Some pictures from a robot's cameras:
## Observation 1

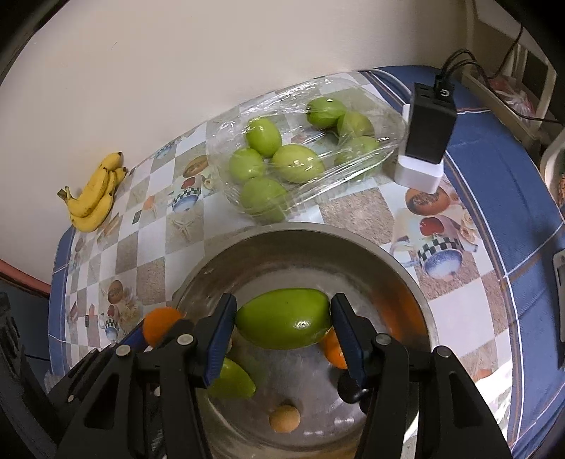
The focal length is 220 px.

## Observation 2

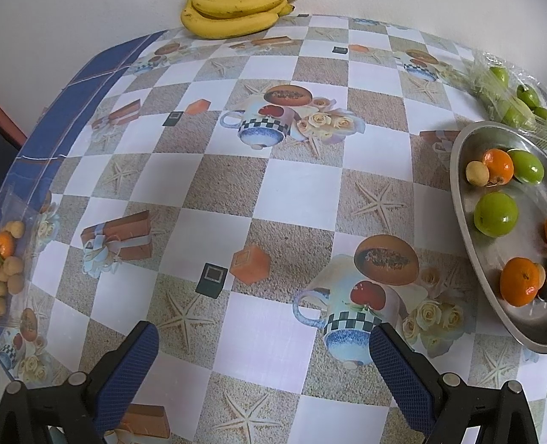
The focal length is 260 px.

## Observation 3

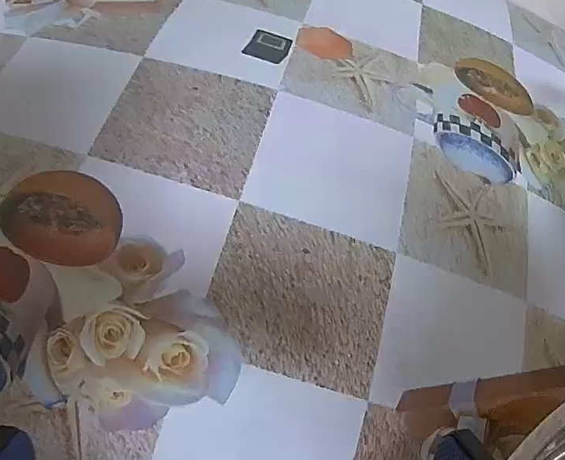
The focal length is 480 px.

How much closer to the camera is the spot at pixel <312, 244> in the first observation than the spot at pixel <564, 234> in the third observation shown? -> 1.6 inches
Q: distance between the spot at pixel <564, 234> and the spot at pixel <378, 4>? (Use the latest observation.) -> 6.8 inches
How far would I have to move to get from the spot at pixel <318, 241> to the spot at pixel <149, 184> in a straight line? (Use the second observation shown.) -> 6.9 inches
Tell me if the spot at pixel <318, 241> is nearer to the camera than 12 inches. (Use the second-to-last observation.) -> yes
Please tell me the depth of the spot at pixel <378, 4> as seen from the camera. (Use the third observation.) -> 10.8 inches
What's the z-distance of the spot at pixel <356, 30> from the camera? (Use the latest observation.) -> 10.1 inches
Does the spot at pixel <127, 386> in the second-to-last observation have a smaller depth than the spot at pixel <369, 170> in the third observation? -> yes
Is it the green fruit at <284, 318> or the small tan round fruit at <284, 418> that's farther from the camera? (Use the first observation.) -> the small tan round fruit
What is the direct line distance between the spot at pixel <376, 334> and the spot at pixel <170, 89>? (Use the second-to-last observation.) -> 14.5 inches
